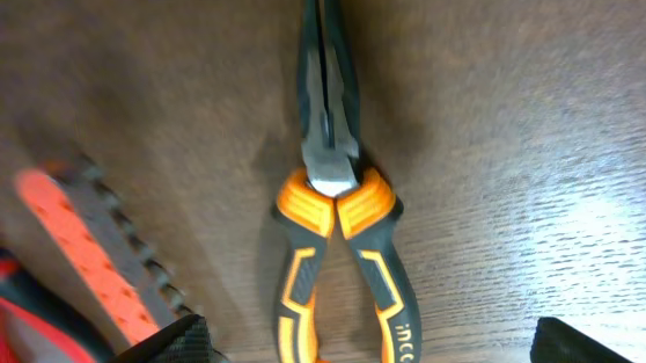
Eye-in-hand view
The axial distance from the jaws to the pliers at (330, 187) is 36 millimetres.
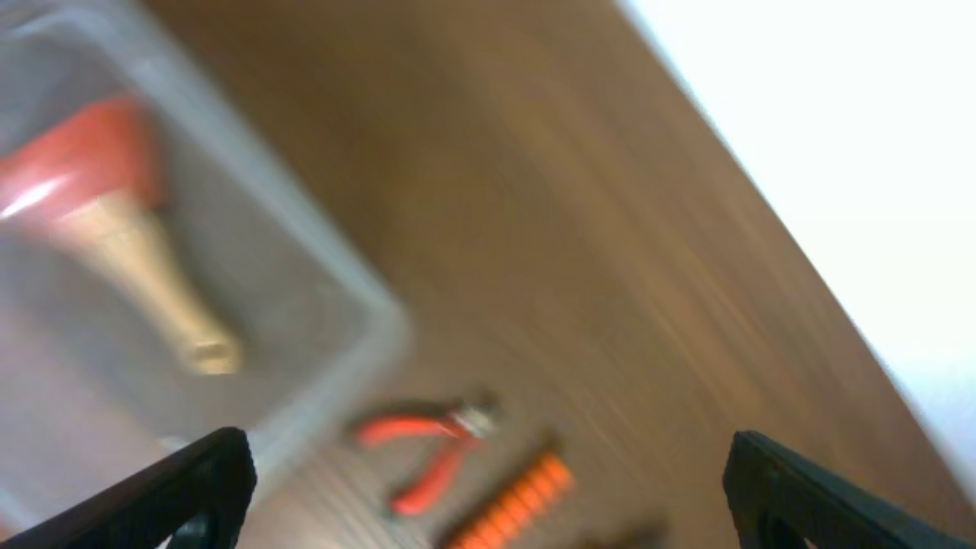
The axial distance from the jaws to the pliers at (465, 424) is 210 millimetres.
